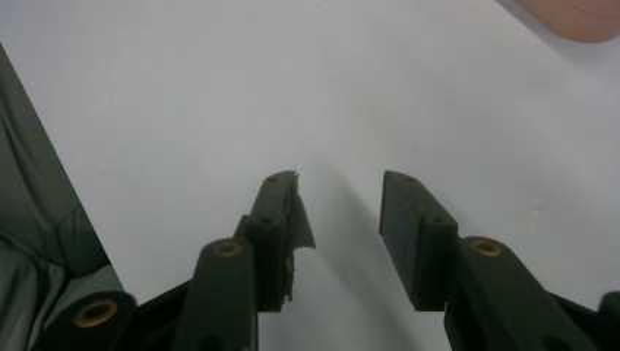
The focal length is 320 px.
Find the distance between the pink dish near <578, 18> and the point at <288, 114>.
5.3 in
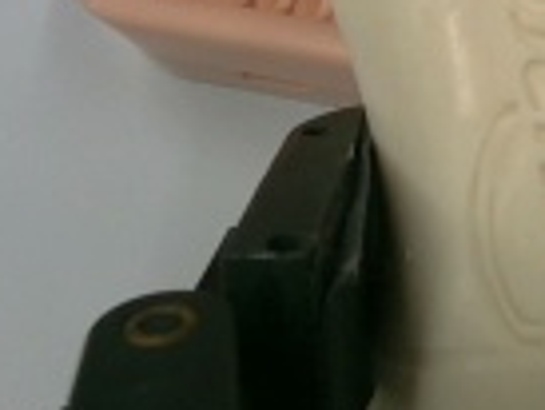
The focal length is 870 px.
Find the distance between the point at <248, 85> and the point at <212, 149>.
0.6 in
